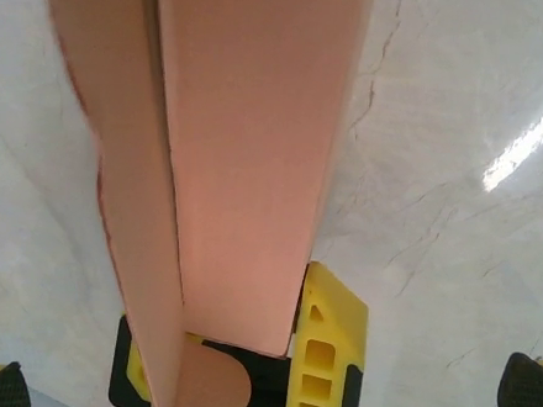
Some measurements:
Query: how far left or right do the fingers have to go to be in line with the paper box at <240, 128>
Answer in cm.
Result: 0.6 left
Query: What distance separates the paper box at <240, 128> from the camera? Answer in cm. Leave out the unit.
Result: 11.1
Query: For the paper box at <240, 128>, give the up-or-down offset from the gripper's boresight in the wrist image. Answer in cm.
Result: 3.9 up
